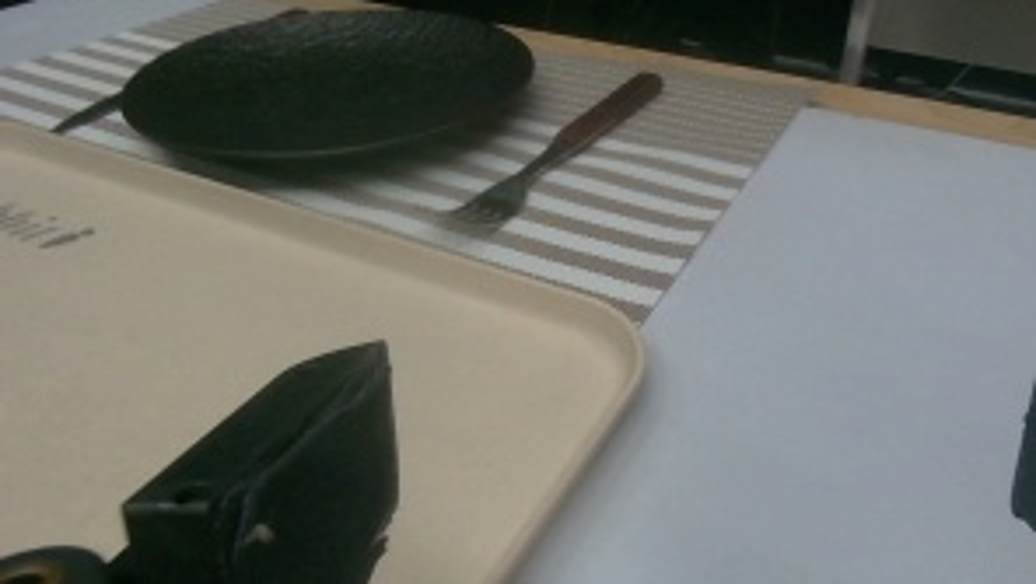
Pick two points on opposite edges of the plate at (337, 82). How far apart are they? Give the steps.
Real size ≈ 20.6 cm
Edge pixels: (123, 100), (534, 68)
Apparent size = √((534 − 123)² + (100 − 68)²) = 412 px
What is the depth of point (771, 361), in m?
0.262
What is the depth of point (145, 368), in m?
0.252
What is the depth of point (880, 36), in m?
1.653
